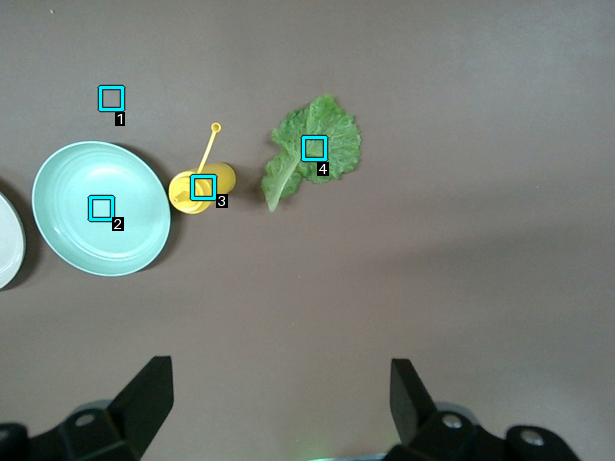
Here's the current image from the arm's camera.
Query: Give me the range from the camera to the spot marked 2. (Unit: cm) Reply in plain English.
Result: From the viewpoint of this photo, the spot marked 2 is 55.0 centimeters away.
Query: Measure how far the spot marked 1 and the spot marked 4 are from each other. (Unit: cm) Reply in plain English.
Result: In the real scene, the spot marked 1 and the spot marked 4 are separated by 29.3 centimeters, point to point.
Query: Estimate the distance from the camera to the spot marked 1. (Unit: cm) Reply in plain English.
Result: The camera sees the spot marked 1 at a depth of 51.6 centimeters.
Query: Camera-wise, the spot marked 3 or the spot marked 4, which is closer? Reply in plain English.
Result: In the depth comparison of the spot marked 3 and the spot marked 4, the closer one is the spot marked 3.
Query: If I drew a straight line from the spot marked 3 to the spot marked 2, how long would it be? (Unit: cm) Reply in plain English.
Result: In the real scene, the spot marked 3 and the spot marked 2 are separated by 24.3 centimeters, point to point.
